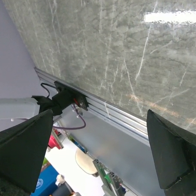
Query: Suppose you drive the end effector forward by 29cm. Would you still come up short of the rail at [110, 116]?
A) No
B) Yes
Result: A) No
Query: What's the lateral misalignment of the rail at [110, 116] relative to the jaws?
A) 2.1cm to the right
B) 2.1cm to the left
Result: A) 2.1cm to the right
